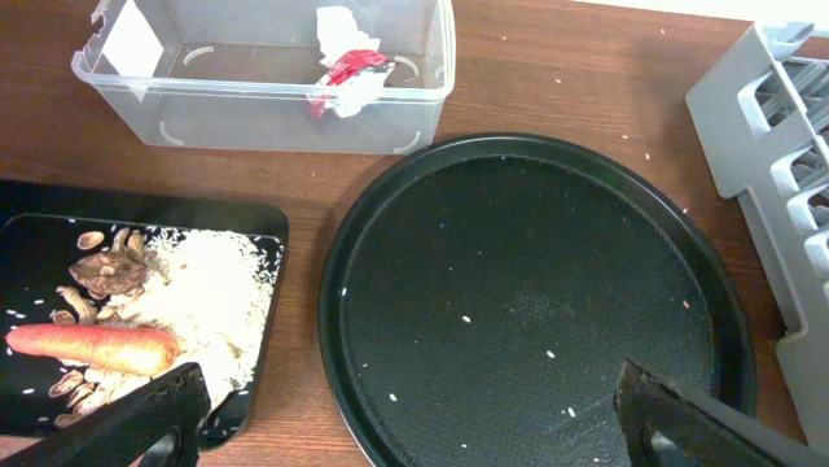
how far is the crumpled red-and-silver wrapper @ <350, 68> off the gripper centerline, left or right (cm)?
7.0 to the left
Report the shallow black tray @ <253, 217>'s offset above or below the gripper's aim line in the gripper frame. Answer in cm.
7.9 down
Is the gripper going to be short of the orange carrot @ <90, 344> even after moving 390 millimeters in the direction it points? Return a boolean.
False
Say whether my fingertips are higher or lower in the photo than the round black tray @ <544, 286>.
Lower
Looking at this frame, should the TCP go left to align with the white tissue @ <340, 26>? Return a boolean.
True
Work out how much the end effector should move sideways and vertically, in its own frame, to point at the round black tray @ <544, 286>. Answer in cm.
11.5 to the right / 13.7 down
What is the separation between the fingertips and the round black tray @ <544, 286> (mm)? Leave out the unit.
306
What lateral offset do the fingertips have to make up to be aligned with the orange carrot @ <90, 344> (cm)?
23.7 to the left
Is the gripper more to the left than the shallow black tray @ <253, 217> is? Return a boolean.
False
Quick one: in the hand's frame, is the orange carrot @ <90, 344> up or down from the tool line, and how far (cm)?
13.3 down
